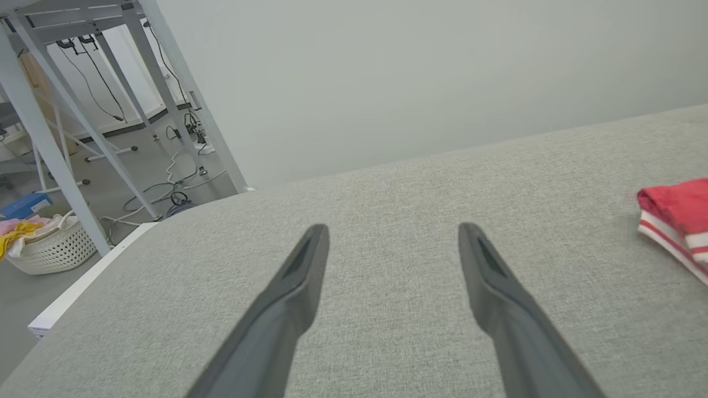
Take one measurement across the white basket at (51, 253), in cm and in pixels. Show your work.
Actual size ≈ 15.8 cm
Edge pixels: (36, 230), (62, 271)
Size in pixels = sqrt((62 - 36)^2 + (271 - 230)^2) = 49 px
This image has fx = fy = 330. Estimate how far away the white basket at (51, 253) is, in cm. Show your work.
Distance from the camera = focal length * actual size / size in pixels = 330 * 15.8 / 49 = 106.4 cm
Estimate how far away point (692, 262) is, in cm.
19.1
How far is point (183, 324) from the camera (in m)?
0.250
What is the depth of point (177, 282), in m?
0.297
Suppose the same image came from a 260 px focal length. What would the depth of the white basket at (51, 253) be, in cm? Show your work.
Distance from the camera = focal length * actual size / size in pixels = 260 * 15.8 / 49 = 83.8 cm
